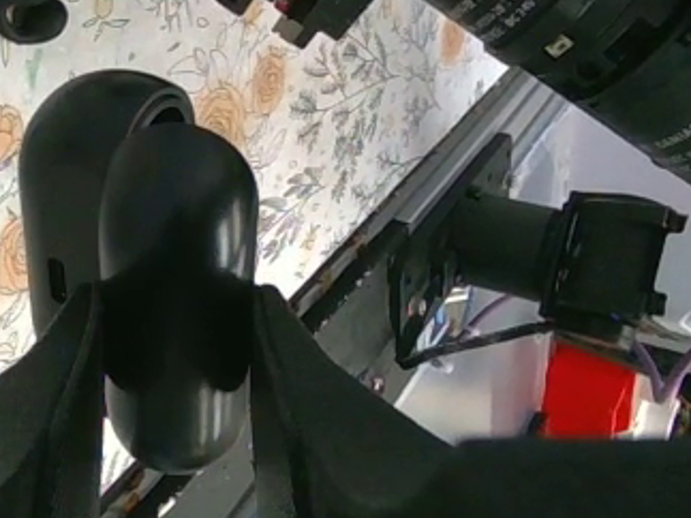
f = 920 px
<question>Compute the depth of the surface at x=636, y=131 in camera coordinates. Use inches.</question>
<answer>9.2 in or so.</answer>
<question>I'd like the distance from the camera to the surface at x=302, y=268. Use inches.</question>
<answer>The surface at x=302, y=268 sits about 18.1 in away.</answer>
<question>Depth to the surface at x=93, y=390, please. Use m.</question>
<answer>Approximately 0.110 m.</answer>
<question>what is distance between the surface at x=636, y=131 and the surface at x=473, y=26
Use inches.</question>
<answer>About 1.8 in.</answer>
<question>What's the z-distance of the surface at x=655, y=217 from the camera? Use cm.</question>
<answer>I'd estimate 56.4 cm.</answer>
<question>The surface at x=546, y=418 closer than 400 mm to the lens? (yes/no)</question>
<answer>No</answer>
